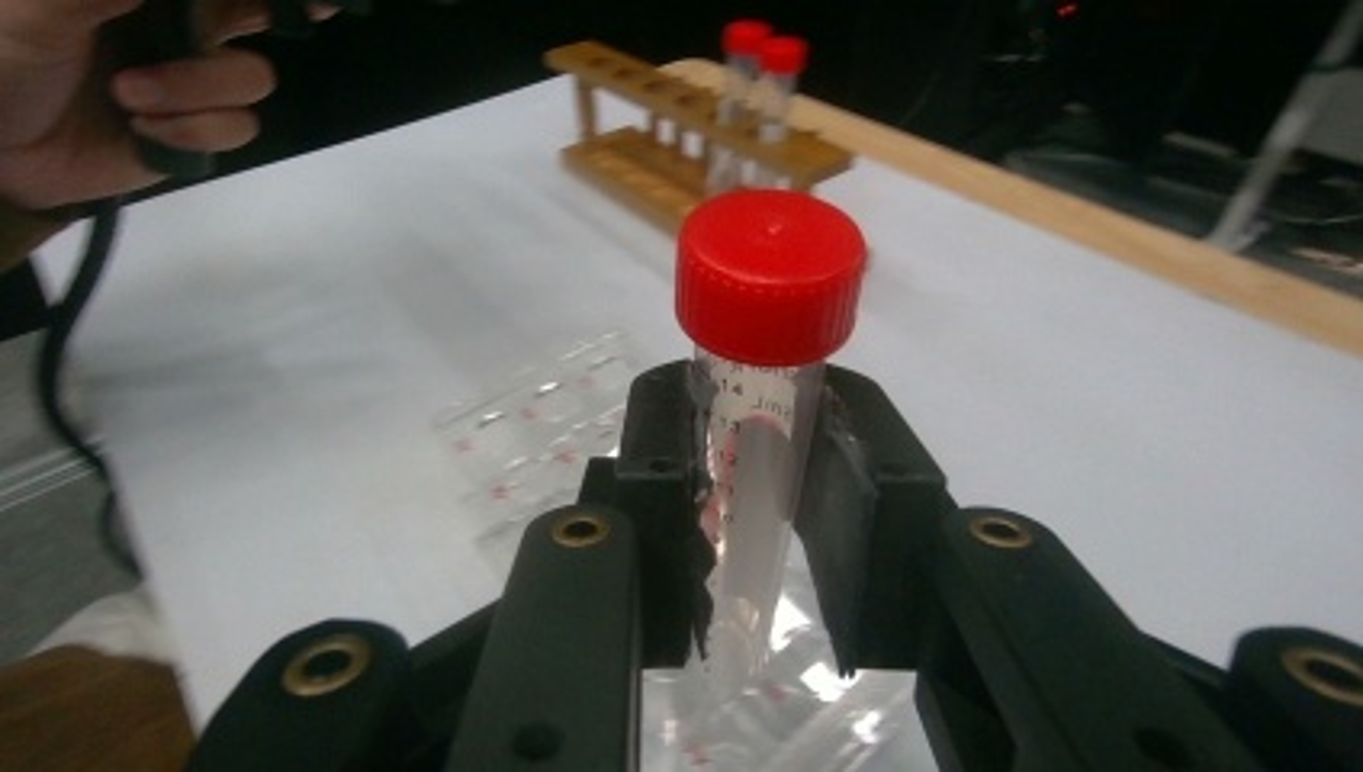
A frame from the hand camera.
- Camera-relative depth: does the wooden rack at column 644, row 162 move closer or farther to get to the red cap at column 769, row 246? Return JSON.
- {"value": "closer"}
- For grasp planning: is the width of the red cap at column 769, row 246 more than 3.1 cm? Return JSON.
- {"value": false}
